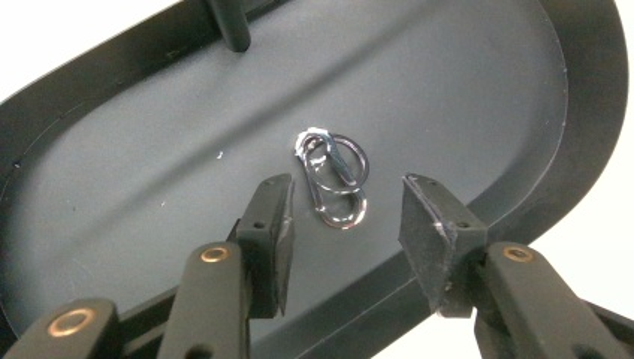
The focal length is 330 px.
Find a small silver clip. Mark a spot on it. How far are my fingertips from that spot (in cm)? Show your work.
Where the fingertips would meet: pixel (344, 201), depth: about 11.4 cm
Small silver clip: pixel (316, 138), depth: about 15.3 cm
Ahead = object depth - fingertip depth = 15.3 - 11.4 = 3.9 cm
Right of the fingertips: about -1.0 cm
Down from the fingertips: about -2.7 cm
Total distance = sqrt(ahead^2 + right^2 + down^2) = sqrt(3.9^2 + (-1.0)^2 + (-2.7)^2) = 4.8 cm
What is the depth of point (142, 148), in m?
0.143
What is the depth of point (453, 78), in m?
0.162
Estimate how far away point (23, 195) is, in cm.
13.7
